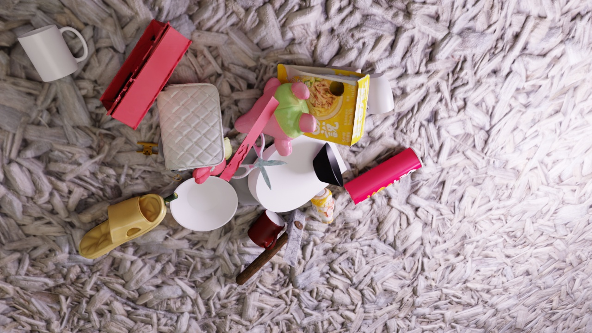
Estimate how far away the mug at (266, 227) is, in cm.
118.9
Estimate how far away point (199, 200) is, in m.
1.111
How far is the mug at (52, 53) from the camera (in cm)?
86.1
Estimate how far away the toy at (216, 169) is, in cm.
105.1
